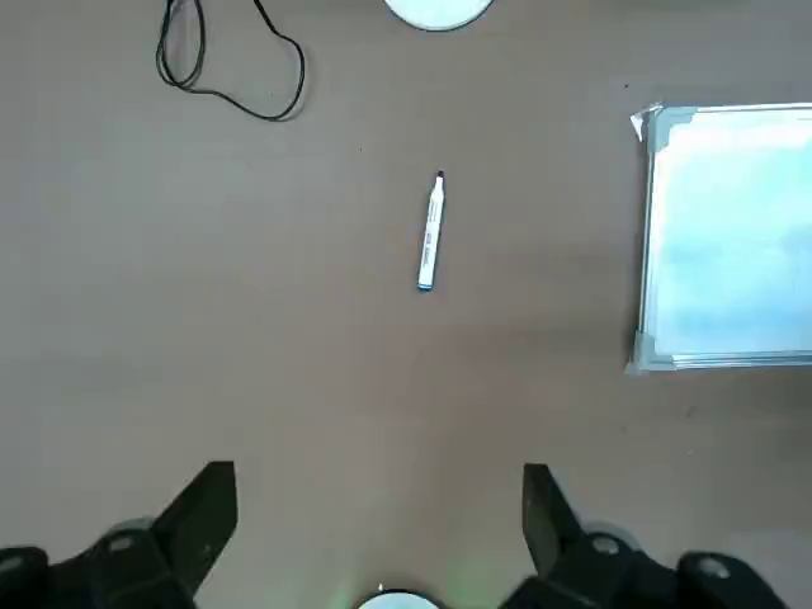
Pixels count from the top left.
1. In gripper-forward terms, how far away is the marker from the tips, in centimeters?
42.6 cm ahead.
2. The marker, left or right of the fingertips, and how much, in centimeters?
Something like 3.0 cm right.
